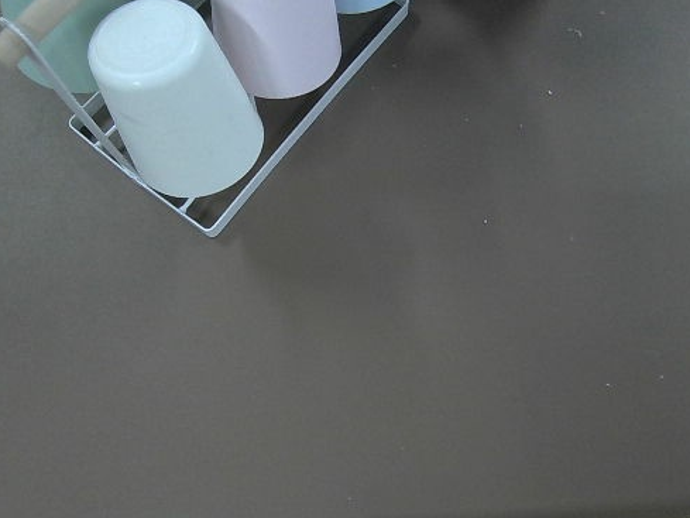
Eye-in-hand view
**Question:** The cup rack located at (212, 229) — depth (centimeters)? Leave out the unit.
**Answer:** 44.3

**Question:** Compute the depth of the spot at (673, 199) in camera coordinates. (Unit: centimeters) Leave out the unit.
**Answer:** 45.0

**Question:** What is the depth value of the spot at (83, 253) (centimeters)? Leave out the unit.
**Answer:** 45.3

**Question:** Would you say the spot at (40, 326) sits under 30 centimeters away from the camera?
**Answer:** No

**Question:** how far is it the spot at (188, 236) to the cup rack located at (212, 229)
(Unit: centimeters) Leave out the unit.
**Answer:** 2.2

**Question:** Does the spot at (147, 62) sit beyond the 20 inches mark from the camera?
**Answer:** No

